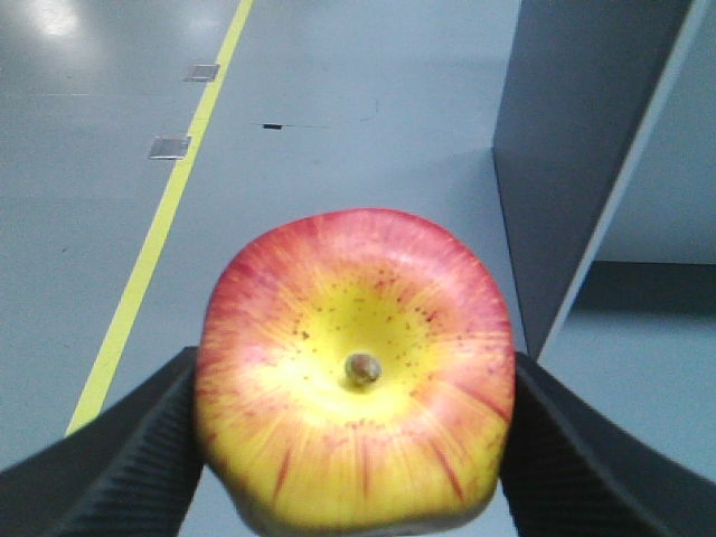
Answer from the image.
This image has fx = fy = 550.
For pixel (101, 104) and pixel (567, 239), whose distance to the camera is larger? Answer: In this photo, of pixel (101, 104) and pixel (567, 239), the more distant one is pixel (101, 104).
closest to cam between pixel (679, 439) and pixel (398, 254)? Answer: Measured from the camera, the closer of pixel (679, 439) and pixel (398, 254) is pixel (398, 254).
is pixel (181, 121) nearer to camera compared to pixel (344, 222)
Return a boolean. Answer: False
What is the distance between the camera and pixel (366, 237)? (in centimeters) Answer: The distance from the camera to pixel (366, 237) is 12.5 centimeters.
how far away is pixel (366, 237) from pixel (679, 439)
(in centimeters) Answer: The direct distance between pixel (679, 439) and pixel (366, 237) works out to 125.7 centimeters.
